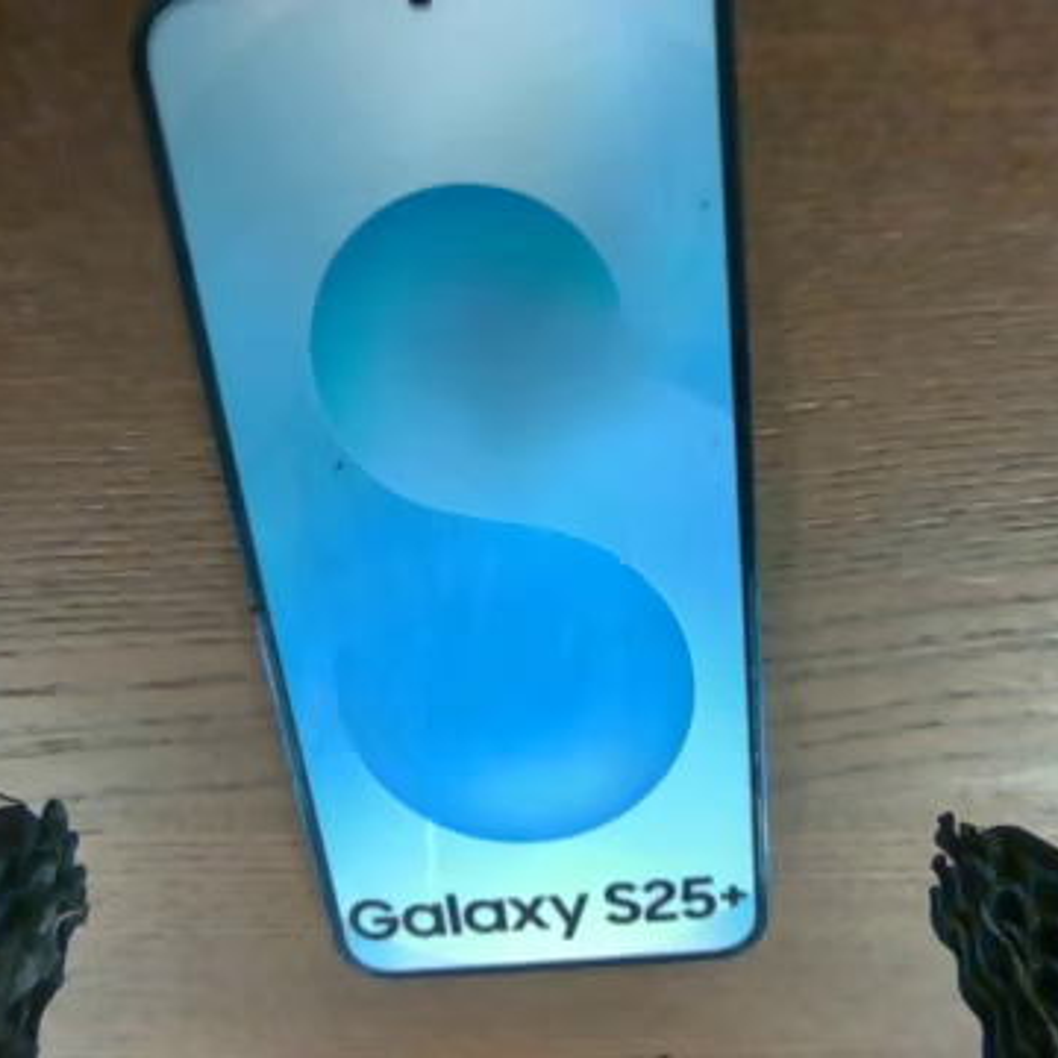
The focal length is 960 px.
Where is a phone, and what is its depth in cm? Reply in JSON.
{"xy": [451, 166], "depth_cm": 12.3}
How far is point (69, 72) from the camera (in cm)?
12.8
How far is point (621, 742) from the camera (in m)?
0.15
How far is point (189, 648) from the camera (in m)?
0.16
